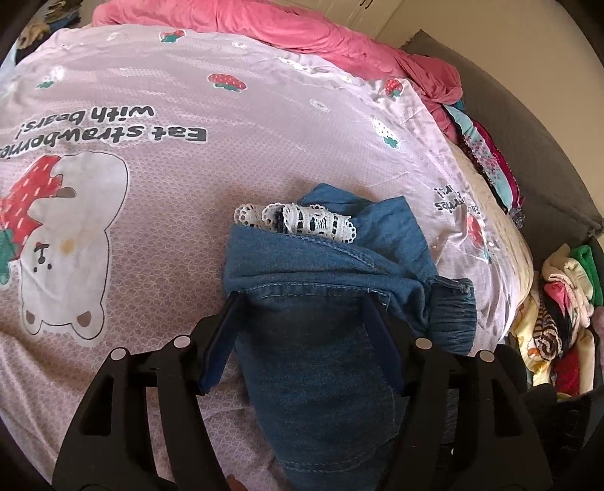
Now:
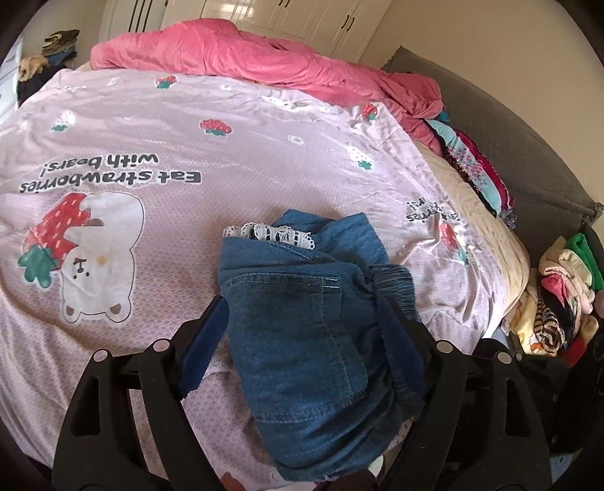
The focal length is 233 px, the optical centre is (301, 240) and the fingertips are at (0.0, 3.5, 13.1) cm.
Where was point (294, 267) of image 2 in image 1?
[335, 276]
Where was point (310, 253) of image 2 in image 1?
[359, 253]
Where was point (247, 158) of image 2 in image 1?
[264, 117]
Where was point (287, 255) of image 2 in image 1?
[326, 257]
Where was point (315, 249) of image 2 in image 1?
[357, 238]
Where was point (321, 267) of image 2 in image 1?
[370, 278]
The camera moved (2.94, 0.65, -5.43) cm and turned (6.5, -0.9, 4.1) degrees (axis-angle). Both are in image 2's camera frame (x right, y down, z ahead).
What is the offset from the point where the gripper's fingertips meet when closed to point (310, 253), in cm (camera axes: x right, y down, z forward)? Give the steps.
Match in image 1: (359, 253)
Lens distortion: small
With the camera's turn undone = (359, 253) rotated by (-6.5, 0.9, -4.1) degrees = (365, 275)
Shift in x = 365 − 310 = 55 px
Pixels from centre = 365 − 301 = 64 px
Depth = (focal length × move right − pixels from centre × move ahead) ÷ shift = (233 × 2.94 − 64 × (-5.43)) ÷ 55 = (685.02 − (-347.52)) ÷ 55 = 1032.54 ÷ 55 = 18.8 cm
Right of the camera = (x − centre x) × depth ÷ focal length = (310 − 301) × 18.8 ÷ 233 = 0.7 cm
Down from the camera = (y − centre y) × depth ÷ focal length = (253 − 240) × 18.8 ÷ 233 = 1.0 cm
From the fingertips = (right, down, depth) − fingertips = (0.7, 1.0, 18.8) − (0.0, 3.5, 13.1) = (0.7, -2.5, 5.7) cm
Would closing now pinch that exact spot? no
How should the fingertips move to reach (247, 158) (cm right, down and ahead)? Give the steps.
Match in image 1: (264, 117)
Lens distortion: noticeable, but triangulation still works here
With the camera's turn undone = (264, 117) rotated by (-6.5, 0.9, -4.1) degrees = (262, 152)
Shift in x = 262 − 247 = 15 px
Pixels from centre = 262 − 301 = -39 px
Depth = (focal length × move right − pixels from centre × move ahead) ÷ shift = (233 × 2.94 − (-39) × (-5.43)) ÷ 15 = (685.02 − 211.77) ÷ 15 = 473.25 ÷ 15 = 31.6 cm
Right of the camera ≈ -7.8 cm
Down from the camera ≈ -11.9 cm
From the fingertips = (right, down, depth) − fingertips = (-7.8, -11.9, 31.6) − (0.0, 3.5, 13.1) = (-7.8, -15.4, 18.5) cm
Would closing now pinch that exact spot? no
